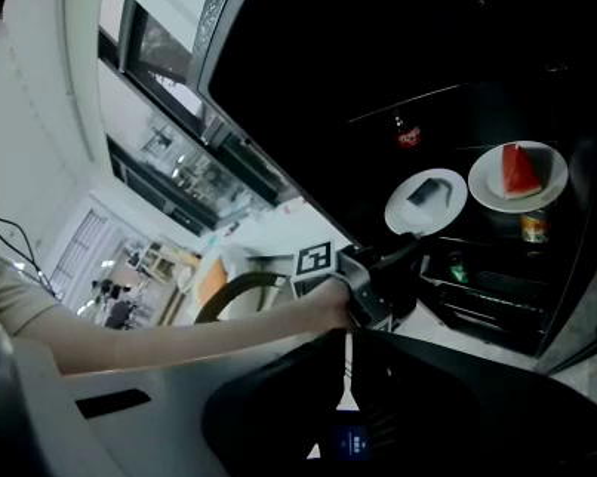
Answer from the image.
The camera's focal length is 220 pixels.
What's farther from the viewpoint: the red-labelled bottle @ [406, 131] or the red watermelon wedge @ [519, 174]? red-labelled bottle
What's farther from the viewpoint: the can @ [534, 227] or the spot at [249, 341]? can @ [534, 227]
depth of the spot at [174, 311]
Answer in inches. 153.8
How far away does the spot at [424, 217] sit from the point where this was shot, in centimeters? 32.8
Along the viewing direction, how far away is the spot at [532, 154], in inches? 8.3
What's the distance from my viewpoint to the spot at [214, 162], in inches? 61.2
